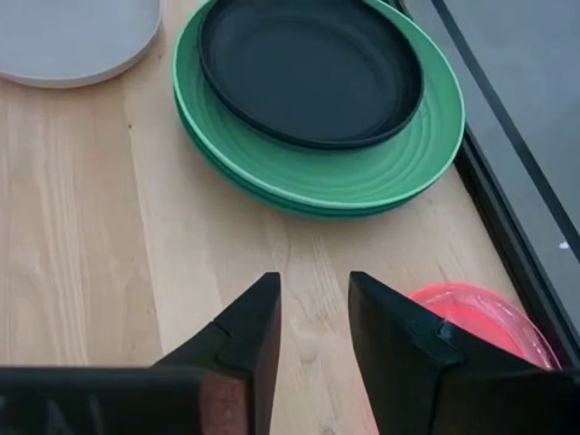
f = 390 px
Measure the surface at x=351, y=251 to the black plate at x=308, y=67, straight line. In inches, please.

6.6 in

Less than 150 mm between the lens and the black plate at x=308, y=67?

no

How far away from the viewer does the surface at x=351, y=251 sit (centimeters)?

32.8 cm

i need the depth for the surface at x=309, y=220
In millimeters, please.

332 mm

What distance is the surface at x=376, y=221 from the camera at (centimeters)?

34.5 cm

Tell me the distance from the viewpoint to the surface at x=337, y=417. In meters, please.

0.273 m

